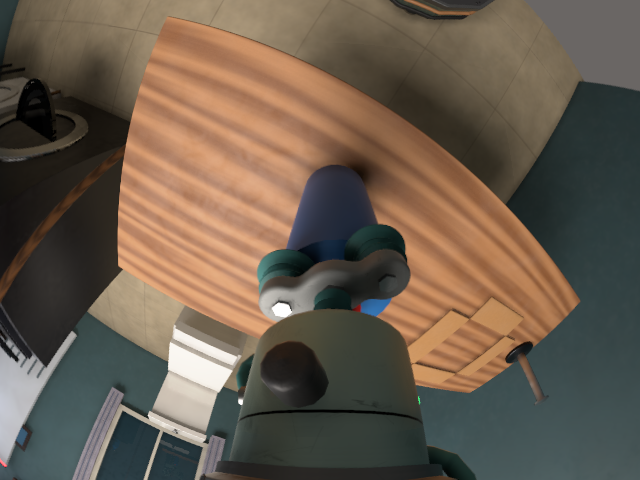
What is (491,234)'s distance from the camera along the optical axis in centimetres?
31.2

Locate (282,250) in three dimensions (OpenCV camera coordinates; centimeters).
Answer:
(-1.9, 0.5, 12.5)

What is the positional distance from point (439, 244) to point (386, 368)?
0.313 metres

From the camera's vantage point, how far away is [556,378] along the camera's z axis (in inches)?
20.10

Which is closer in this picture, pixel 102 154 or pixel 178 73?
pixel 178 73

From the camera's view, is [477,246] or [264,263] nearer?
[264,263]

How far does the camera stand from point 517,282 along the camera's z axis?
357mm

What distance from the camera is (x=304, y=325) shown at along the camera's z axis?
0.063 metres

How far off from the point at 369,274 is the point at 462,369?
0.601 metres

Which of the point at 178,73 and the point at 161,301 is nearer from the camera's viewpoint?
the point at 178,73

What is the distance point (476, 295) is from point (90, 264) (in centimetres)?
149.5

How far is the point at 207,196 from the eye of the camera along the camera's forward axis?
0.304m

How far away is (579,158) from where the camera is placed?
69.2cm

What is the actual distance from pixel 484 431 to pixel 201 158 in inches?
49.60

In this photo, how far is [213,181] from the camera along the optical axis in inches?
11.54

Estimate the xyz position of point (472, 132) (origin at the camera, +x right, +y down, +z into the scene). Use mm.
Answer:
(725, -511, 966)

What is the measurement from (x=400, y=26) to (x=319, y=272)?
1.174m

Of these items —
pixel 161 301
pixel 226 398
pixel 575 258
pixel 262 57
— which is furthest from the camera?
pixel 226 398

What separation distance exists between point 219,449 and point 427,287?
2.610 meters

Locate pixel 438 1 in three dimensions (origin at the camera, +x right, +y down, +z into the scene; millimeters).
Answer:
(404, -812, 508)

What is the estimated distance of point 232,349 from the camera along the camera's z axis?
124.9 centimetres

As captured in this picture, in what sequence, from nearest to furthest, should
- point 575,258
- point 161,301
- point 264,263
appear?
point 264,263 < point 575,258 < point 161,301

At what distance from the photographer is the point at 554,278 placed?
0.352 meters
